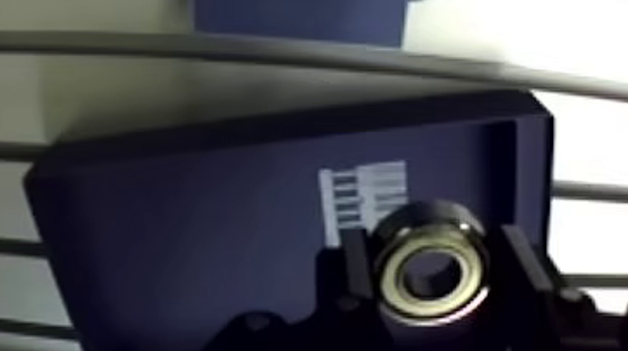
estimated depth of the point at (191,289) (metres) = 0.301
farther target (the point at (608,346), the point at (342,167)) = point at (342,167)
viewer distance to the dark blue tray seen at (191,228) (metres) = 0.288
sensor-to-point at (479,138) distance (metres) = 0.272
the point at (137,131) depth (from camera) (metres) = 0.272
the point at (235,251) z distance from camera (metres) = 0.293
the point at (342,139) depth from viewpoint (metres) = 0.270
